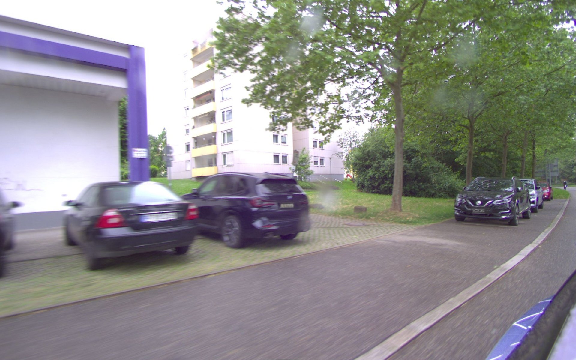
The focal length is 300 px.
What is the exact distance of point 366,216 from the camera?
11470 millimetres

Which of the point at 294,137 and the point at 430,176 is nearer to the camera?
the point at 430,176

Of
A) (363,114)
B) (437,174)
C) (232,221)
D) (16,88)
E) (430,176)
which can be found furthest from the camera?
(437,174)

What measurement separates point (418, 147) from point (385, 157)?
2675mm

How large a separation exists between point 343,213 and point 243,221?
6.99m

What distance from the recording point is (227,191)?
23.0 ft

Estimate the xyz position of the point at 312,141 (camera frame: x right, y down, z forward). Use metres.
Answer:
(4.30, -5.20, 45.39)

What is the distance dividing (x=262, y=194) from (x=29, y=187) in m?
8.79

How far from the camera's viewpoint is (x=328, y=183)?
43.2 m

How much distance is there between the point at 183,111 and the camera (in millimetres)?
45371

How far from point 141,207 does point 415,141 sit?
22.9m

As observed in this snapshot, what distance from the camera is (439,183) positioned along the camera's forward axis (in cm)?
2413

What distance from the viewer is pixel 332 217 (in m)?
11.7

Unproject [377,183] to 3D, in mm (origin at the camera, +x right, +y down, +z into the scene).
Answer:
(7806, 586, 24973)

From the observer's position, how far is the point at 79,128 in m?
10.8

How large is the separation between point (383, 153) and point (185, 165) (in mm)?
30877

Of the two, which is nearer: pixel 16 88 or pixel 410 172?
pixel 16 88

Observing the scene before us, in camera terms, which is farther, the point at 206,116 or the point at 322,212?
the point at 206,116

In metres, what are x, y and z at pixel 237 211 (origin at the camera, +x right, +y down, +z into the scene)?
(-1.02, 0.72, 6.47)

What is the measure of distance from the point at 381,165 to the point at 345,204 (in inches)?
429

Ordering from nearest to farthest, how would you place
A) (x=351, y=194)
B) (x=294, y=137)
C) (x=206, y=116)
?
(x=351, y=194) → (x=206, y=116) → (x=294, y=137)

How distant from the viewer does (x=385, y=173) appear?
79.7 feet

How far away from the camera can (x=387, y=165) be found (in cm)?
2440
